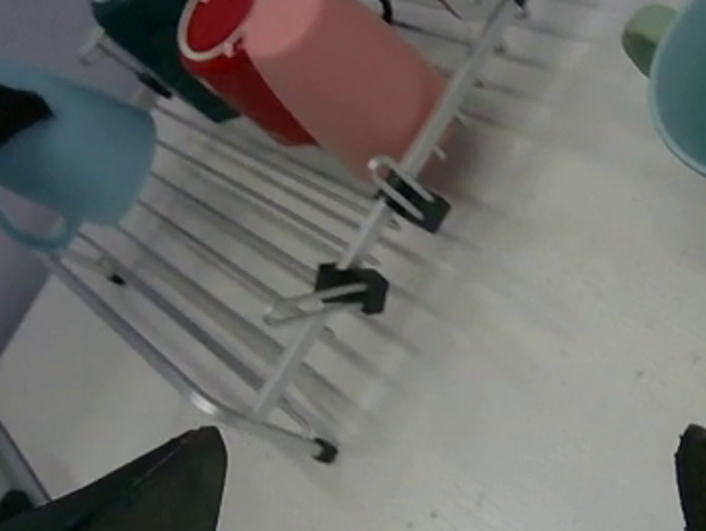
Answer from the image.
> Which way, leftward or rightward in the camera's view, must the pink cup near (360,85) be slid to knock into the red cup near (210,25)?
Leftward.
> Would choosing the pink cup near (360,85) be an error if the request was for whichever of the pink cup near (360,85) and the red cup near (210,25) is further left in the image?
Yes.
